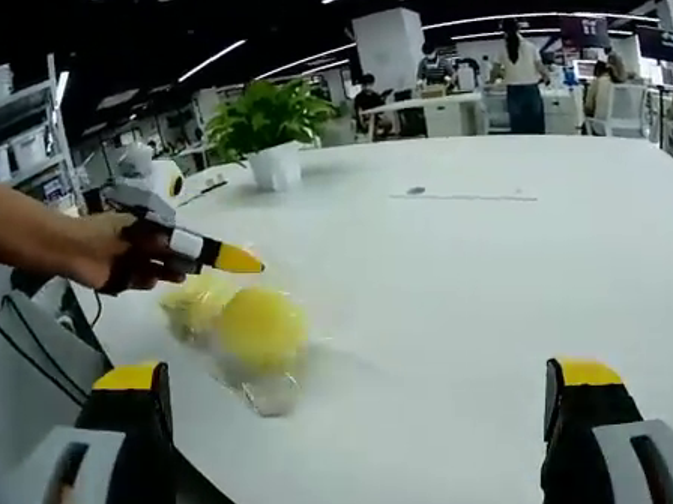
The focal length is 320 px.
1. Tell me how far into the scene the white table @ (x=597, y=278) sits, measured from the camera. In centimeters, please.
26.3 centimeters.
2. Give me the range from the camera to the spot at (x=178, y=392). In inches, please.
11.1 inches.
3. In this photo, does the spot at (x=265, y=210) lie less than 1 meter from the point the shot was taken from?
Yes.
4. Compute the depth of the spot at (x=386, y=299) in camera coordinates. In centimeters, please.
35.0 centimeters.
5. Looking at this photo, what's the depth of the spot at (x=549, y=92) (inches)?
86.8 inches.
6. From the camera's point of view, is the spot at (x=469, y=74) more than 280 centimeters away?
Yes.
